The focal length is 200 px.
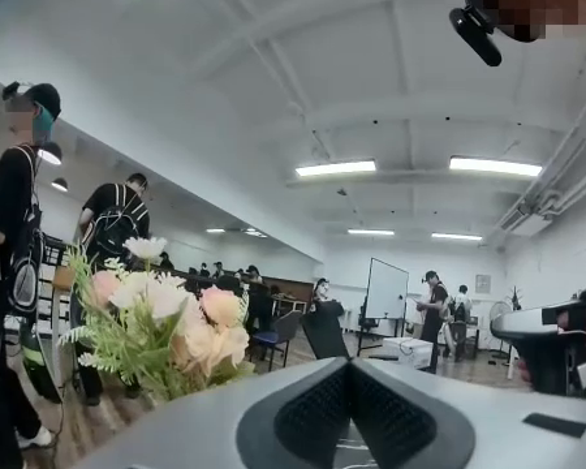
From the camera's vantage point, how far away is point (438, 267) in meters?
4.299

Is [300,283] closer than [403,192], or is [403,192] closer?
[403,192]

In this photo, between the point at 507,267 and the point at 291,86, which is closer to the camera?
the point at 291,86

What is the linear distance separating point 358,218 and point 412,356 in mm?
4461

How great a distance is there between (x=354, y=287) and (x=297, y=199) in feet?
9.548

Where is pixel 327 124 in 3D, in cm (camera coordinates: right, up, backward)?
(47.8, 178.3, -299.0)

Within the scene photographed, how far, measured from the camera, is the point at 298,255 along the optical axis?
593.6cm

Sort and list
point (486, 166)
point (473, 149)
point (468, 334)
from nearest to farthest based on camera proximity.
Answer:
point (486, 166) < point (473, 149) < point (468, 334)

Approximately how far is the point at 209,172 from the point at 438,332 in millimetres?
4466

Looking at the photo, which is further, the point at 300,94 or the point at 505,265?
the point at 505,265

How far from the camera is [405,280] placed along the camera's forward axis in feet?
10.270

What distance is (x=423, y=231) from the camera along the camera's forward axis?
4.575 meters

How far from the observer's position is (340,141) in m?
3.360

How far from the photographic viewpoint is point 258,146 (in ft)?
13.083

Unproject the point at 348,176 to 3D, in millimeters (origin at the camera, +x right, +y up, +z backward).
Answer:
(1098, 1226, -3928)

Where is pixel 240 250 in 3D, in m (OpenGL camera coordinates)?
(-1.466, -0.430, -5.544)

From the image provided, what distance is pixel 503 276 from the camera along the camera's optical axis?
3261 millimetres

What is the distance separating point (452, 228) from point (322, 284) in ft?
13.043

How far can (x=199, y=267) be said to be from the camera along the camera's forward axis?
15.751 feet

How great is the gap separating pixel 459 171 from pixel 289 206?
377.2cm

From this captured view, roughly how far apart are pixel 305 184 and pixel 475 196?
12.341ft

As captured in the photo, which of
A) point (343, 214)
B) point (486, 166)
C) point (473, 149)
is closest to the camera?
point (486, 166)

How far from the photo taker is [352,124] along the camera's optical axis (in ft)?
9.444
